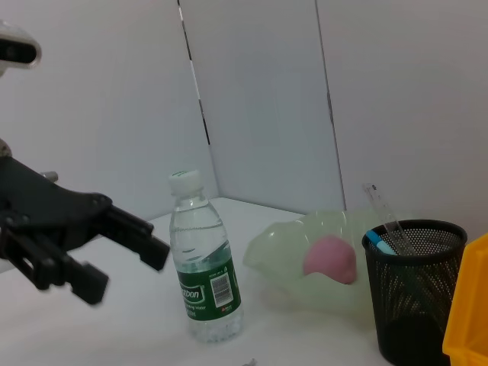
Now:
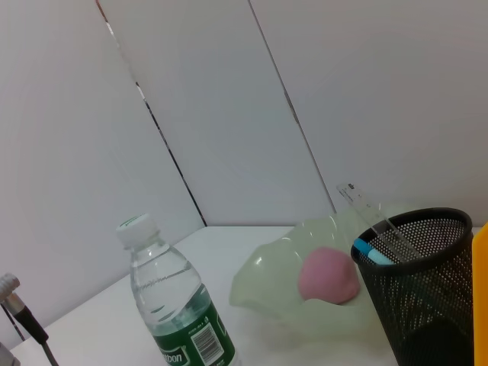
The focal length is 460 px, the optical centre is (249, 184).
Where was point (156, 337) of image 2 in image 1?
[180, 273]
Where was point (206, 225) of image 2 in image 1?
[220, 196]
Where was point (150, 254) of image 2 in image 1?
[191, 204]
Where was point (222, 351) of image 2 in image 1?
[231, 298]
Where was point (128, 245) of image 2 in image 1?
[175, 192]
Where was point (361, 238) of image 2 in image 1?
[373, 230]
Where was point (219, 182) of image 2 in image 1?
[244, 159]
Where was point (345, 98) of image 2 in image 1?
[382, 111]
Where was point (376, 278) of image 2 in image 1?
[378, 264]
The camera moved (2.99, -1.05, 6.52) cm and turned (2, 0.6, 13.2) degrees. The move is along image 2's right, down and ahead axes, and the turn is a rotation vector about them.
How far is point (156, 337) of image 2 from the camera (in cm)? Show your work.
Same point in image 1: (180, 273)
Lens distortion: small
With the camera's turn undone = (180, 273) rotated by (-2, -0.6, -13.2) degrees = (199, 304)
Shift in x = 199 - 156 = 43 px
Pixels from centre = 199 - 249 = -50 px
Depth = (focal length × move right - pixels from centre × move ahead) / shift = (460 × 2.99 - (-50) × 6.52) / 43 = (1375.4 - (-326)) / 43 = 1701.4 / 43 = 39.6 cm
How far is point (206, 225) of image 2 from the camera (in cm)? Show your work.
Same point in image 1: (220, 196)
Lens distortion: small
With the camera's turn undone = (220, 196) rotated by (-2, -0.6, -13.2) degrees = (221, 219)
Shift in x = 221 - 206 = 15 px
Pixels from centre = 221 - 249 = -28 px
Depth = (focal length × move right - pixels from centre × move ahead) / shift = (460 × 2.99 - (-28) × 6.52) / 15 = (1375.4 - (-182.56)) / 15 = 1557.96 / 15 = 103.9 cm
